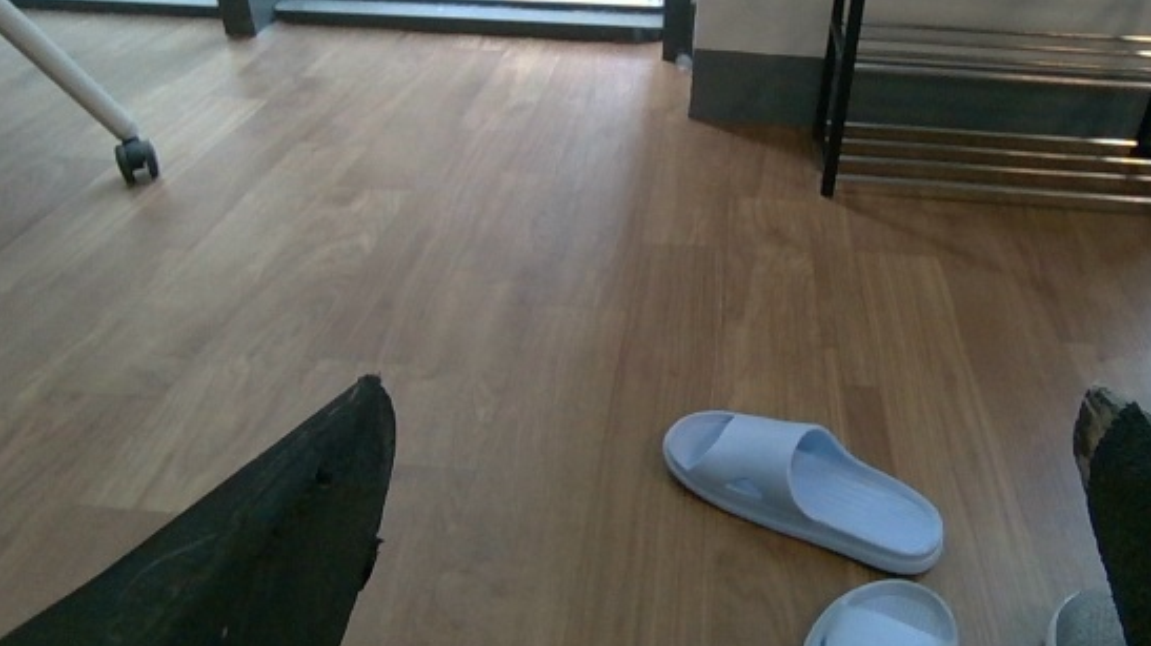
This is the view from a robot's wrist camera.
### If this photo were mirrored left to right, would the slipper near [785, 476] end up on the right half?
no

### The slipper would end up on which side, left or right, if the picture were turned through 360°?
right

